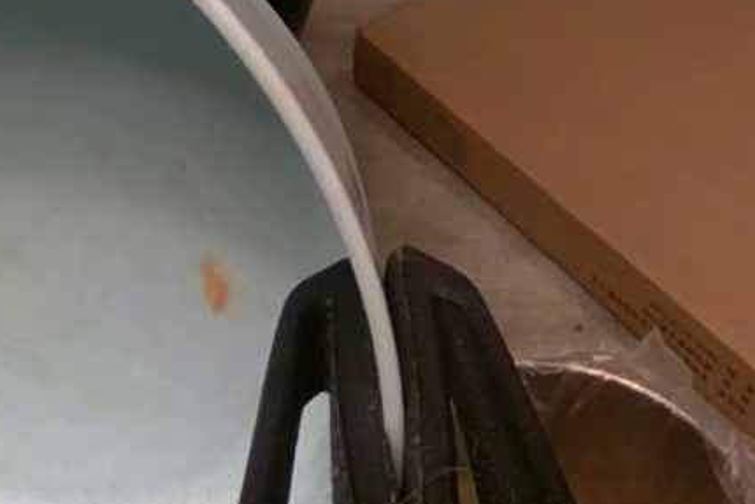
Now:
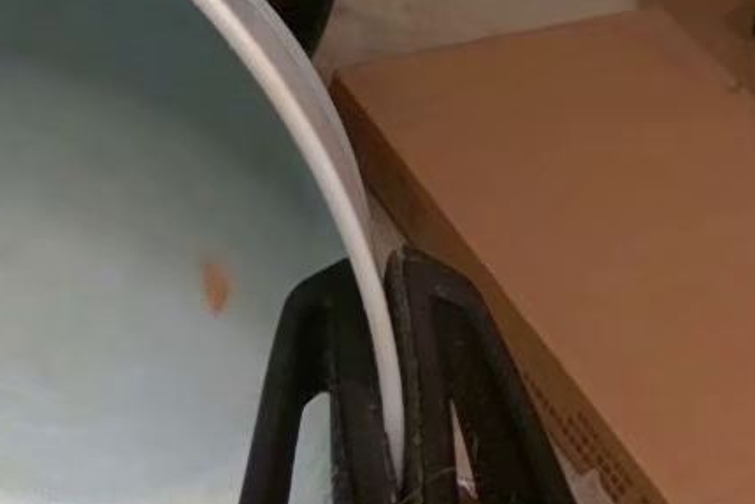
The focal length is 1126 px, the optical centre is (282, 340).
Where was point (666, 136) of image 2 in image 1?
[693, 23]
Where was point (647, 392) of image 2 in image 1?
[716, 270]
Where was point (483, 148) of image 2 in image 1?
[513, 71]
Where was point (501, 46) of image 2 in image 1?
out of view
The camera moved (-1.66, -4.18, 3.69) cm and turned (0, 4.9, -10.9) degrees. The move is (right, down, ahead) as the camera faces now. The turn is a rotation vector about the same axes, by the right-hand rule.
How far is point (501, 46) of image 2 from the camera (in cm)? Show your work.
Match in image 1: out of view, so can't triangulate
Depth ≈ 121.7 cm
